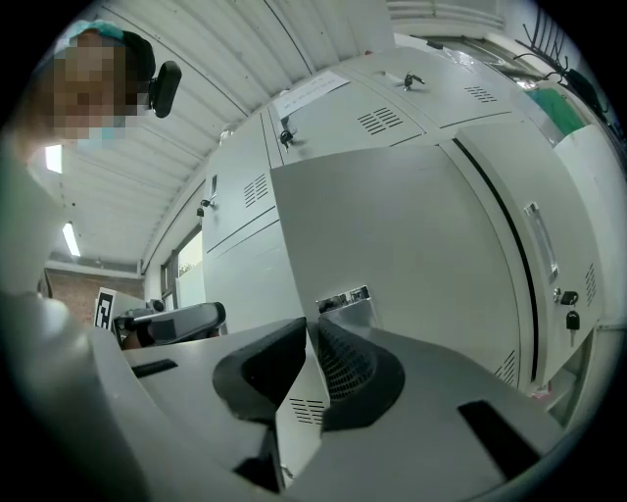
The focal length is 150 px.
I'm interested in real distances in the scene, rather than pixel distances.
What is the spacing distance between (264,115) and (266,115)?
19 millimetres

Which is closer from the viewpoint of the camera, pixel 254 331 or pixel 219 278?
pixel 254 331

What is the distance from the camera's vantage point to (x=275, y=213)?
26.7 cm

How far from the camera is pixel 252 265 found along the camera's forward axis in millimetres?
271

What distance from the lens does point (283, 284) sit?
0.235m

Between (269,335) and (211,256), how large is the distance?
0.361 metres

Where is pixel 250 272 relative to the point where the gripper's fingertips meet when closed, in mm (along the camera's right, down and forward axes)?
(-115, -9, 164)

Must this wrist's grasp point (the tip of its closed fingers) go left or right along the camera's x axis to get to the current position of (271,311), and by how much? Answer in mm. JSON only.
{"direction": "left", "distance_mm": 64}

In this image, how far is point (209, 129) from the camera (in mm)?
1046

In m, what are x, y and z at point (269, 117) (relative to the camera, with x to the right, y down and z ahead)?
(-0.132, -0.402, 0.352)

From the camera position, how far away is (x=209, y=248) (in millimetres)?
352

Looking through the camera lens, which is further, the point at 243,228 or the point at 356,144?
the point at 243,228

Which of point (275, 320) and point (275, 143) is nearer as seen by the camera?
point (275, 320)

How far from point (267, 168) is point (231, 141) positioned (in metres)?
0.309

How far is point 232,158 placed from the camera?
0.388 metres

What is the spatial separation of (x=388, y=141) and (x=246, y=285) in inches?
14.30

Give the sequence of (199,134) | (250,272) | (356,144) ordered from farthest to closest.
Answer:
(199,134)
(250,272)
(356,144)

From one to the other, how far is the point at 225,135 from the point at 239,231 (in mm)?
560

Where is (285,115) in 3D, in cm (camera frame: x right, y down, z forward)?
(-7.6, -36.5, 31.8)

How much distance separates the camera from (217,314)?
13.6cm

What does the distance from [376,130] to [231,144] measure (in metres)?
0.478

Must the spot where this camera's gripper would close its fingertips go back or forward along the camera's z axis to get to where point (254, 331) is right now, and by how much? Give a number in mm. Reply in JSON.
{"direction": "back", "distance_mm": 28}

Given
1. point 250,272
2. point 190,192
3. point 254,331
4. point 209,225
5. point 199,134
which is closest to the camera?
point 254,331

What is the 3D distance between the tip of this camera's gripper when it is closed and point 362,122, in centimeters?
33.2

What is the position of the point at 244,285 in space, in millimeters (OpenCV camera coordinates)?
(-136, 72, 272)

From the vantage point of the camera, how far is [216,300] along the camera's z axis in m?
0.307

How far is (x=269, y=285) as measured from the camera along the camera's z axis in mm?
246
